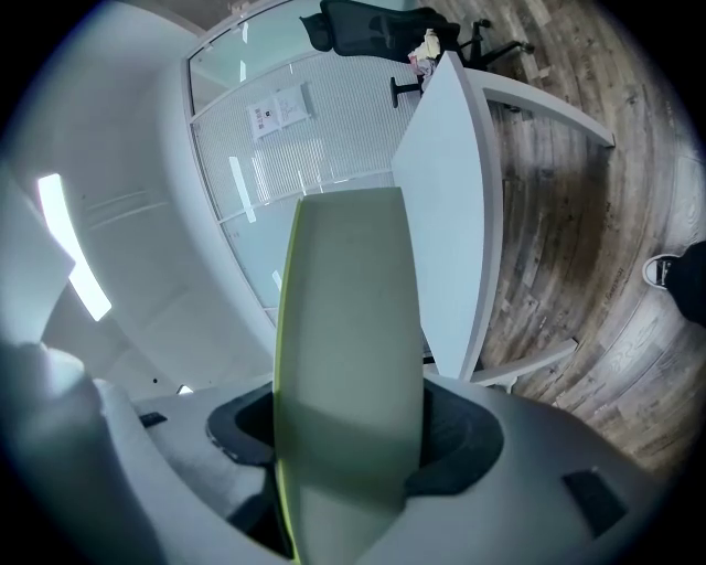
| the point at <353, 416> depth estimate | 6 centimeters. |
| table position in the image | <446, 221> |
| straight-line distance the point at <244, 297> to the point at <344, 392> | 209 centimeters. |
